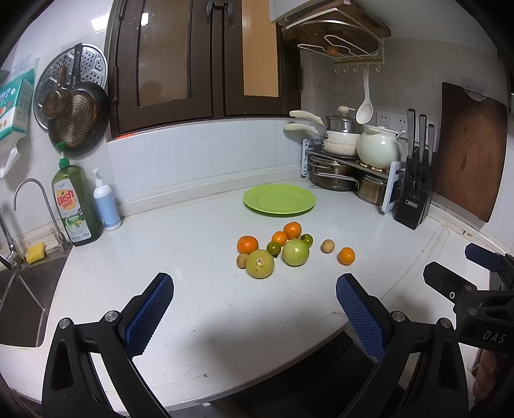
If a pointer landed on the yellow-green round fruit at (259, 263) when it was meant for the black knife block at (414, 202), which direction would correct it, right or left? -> Right.
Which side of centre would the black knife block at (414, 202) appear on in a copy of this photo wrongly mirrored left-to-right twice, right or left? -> Right.
